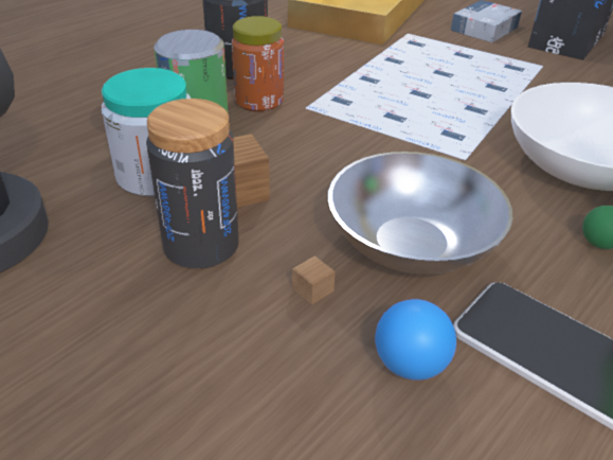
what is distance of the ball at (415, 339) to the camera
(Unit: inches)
16.3 in
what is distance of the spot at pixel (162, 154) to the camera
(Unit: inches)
18.1 in
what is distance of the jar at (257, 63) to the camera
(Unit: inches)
27.9 in
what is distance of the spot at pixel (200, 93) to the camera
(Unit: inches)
25.5 in
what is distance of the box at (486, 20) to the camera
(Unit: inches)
36.9 in
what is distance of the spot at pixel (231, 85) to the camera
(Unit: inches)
32.0 in
